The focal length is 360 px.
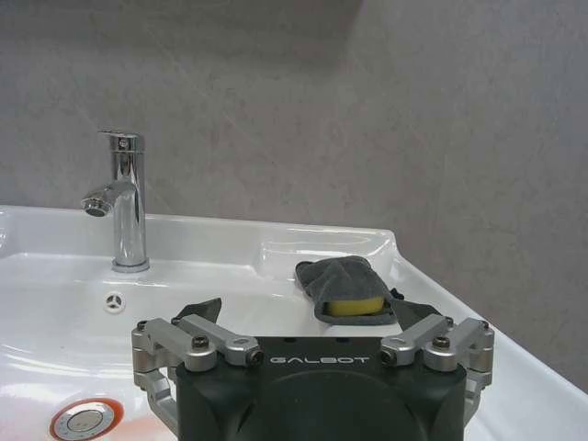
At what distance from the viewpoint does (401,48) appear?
0.559 m

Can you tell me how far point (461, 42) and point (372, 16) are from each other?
0.152 metres

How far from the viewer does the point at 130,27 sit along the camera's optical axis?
0.520 metres

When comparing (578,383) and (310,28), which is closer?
(310,28)

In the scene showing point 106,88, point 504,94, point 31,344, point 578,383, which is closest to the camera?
point 31,344

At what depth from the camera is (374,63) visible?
0.561 meters

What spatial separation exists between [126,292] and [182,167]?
0.683 feet

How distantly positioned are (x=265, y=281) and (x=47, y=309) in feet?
0.943

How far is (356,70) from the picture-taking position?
22.05 inches

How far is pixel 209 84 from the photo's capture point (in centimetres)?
54.5

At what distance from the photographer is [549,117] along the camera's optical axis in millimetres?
601

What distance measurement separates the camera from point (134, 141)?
1.524ft

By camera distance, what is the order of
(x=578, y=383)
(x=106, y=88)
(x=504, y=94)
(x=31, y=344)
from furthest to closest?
1. (x=578, y=383)
2. (x=504, y=94)
3. (x=106, y=88)
4. (x=31, y=344)

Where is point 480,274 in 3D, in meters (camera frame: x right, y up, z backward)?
(0.351, -0.095, -0.649)

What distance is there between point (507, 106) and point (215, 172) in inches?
19.57

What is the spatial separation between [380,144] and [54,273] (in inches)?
20.48

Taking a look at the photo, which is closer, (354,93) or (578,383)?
(354,93)

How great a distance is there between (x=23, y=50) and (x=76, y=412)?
50.0 cm

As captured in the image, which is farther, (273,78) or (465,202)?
(465,202)

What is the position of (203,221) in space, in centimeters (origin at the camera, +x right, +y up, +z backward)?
(-13.3, 0.1, -56.6)

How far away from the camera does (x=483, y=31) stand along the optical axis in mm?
565

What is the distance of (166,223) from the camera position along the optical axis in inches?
22.01

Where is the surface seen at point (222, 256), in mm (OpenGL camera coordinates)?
(-103, -55, -570)
